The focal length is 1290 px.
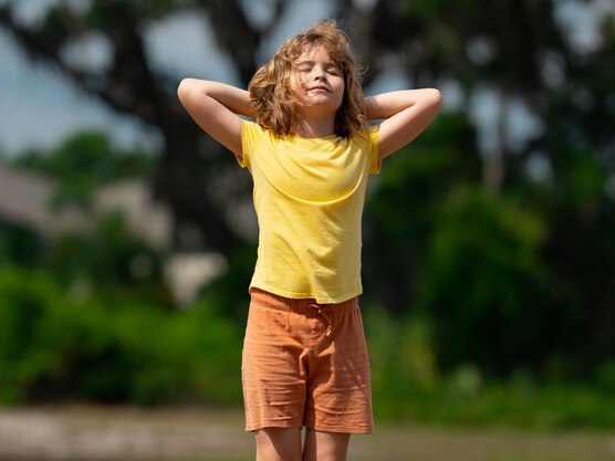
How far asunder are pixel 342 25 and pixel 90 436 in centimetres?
935

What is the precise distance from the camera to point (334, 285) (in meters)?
3.18

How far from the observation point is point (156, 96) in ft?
63.0

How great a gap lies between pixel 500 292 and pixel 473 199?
1137 mm

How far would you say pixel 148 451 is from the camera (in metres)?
11.3

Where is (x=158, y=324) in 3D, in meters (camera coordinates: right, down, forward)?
(-1.88, 1.19, 16.28)

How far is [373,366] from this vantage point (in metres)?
15.4

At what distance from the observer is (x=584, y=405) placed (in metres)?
14.4

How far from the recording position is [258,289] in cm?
323

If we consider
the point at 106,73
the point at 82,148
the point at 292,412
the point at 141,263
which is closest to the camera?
the point at 292,412

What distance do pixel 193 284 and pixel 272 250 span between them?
24.6m

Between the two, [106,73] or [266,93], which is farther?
[106,73]

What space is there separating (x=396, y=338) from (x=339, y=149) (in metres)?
12.4

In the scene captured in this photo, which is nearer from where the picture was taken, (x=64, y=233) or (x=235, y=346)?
(x=235, y=346)

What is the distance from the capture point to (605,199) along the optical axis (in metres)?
15.7

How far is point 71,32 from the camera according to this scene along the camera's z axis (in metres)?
18.6

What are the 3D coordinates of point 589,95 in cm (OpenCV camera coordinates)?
(361, -173, 1651)

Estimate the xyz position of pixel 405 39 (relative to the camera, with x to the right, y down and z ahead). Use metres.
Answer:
(1.43, -2.79, 18.82)

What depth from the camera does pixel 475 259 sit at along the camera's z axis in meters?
15.2

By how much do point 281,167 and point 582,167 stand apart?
1264 cm

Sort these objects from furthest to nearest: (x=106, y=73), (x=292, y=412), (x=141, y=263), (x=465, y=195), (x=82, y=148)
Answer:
(x=82, y=148)
(x=141, y=263)
(x=106, y=73)
(x=465, y=195)
(x=292, y=412)

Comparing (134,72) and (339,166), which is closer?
(339,166)

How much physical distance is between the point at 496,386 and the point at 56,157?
5613 cm
